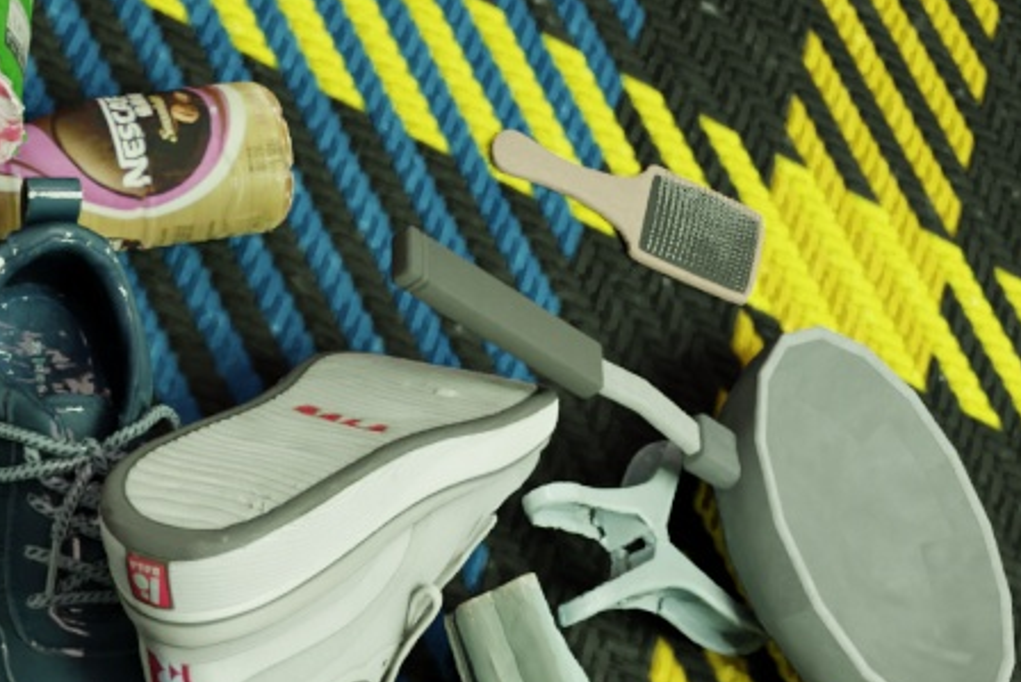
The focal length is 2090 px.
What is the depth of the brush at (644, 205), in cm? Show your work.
Edge pixels: (491, 145), (759, 264)
Physical size parallel to the image plane ≈ 13.0 cm
Size in pixels = √((759 − 491)² + (264 − 145)²) = 293 px
Depth = focal length × physical size ÷ size in pixels = 2090 × 13.0 ÷ 293 = 92.7 cm
